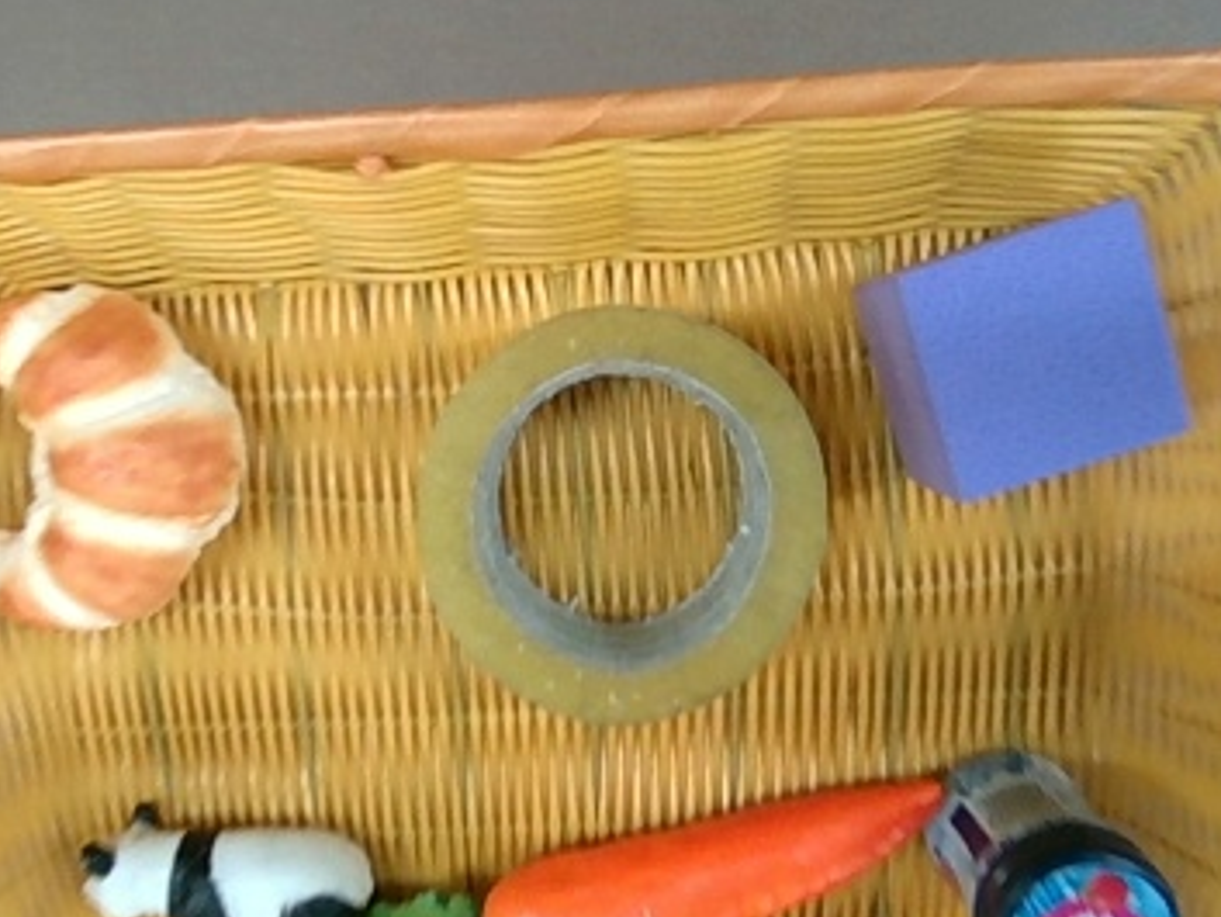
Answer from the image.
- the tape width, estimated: 0.108 m
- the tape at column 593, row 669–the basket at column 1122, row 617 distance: 0.162 m
